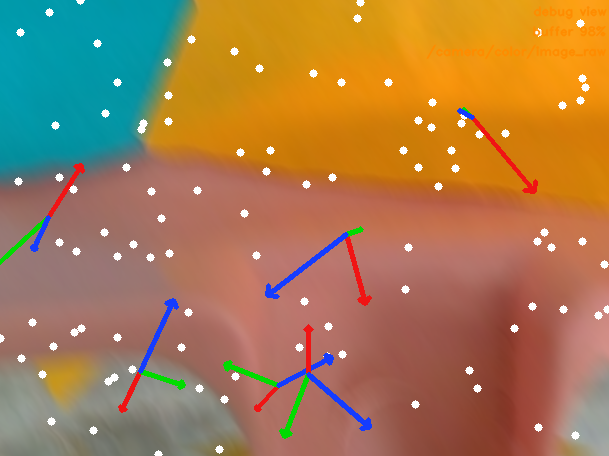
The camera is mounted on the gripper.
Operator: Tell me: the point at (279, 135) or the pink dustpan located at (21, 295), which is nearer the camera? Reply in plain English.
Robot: Should be the pink dustpan located at (21, 295).
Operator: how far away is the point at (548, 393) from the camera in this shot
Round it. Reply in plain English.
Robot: 6 cm.
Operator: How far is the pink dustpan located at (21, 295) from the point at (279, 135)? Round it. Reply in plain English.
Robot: It's about 3 cm.
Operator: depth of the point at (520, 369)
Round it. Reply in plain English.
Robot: The camera is 6 cm from the point at (520, 369).
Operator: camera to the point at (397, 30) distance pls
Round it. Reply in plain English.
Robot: Its depth is about 8 cm.
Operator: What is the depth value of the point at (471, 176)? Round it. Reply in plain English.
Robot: The depth is 8 cm.
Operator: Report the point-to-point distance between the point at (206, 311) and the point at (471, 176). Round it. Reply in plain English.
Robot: It comes to 4 cm.
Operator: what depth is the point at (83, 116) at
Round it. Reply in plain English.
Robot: I'd estimate 8 cm.
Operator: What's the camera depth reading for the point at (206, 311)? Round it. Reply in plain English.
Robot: The point at (206, 311) sits about 5 cm away.
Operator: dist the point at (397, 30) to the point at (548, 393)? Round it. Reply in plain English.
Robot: The distance is about 4 cm.
